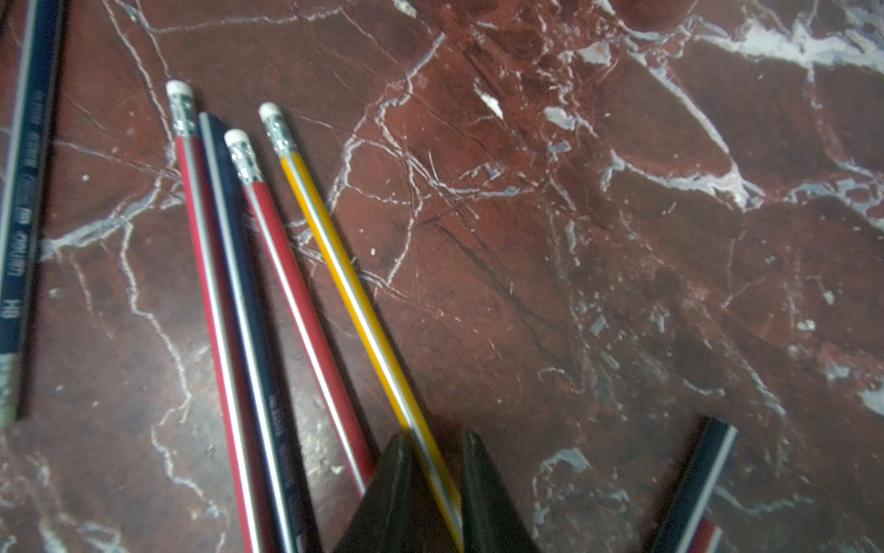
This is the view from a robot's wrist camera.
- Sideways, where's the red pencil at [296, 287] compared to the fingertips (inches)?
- From here, 1.8 in left.
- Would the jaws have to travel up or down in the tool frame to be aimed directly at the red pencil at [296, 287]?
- Shift up.
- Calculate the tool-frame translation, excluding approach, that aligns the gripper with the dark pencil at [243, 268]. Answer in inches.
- It's 2.5 in left and 1.7 in up.
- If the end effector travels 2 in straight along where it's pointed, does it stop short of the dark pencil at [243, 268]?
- No
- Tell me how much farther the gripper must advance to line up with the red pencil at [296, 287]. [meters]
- 0.026 m more.
